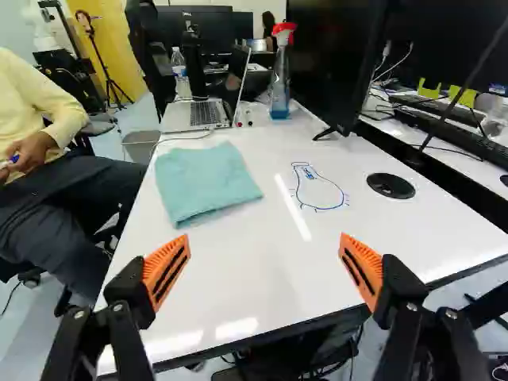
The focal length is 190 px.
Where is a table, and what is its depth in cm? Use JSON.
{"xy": [262, 237], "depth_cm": 28.4}
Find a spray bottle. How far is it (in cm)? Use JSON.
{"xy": [281, 75], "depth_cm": 63.0}
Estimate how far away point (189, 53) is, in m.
0.663
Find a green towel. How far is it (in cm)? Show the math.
Location: (204, 181)
Endpoints: (158, 191), (245, 164)
Size in the image = √((245 − 158)² + (191 − 164)²) = 91 px
Actual size ≈ 18.5 cm
Distance from the camera = focal length × actual size ÷ size in the image = 190 × 18.5 ÷ 91 = 38.6 cm
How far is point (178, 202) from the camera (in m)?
0.323
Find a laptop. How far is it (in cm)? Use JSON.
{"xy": [196, 114], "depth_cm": 69.9}
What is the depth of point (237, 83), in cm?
59.7
